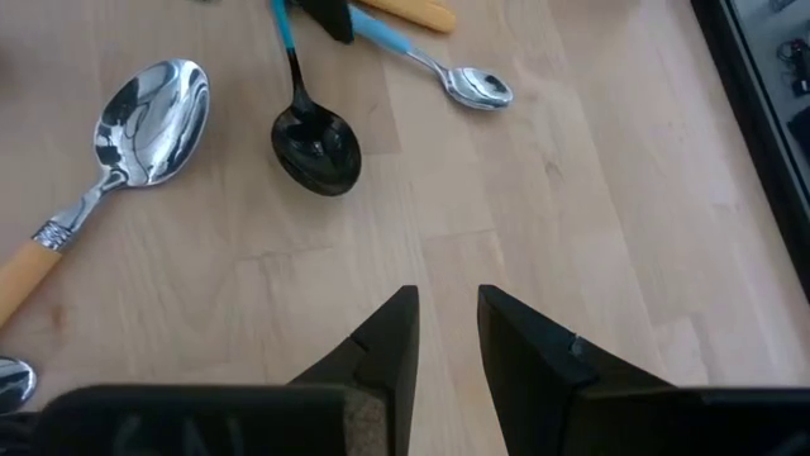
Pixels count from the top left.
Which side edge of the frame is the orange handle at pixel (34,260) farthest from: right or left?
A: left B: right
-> B: right
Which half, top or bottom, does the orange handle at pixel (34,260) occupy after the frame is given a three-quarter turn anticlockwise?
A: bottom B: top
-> B: top
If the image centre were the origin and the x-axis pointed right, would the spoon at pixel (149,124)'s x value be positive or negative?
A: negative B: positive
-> A: negative
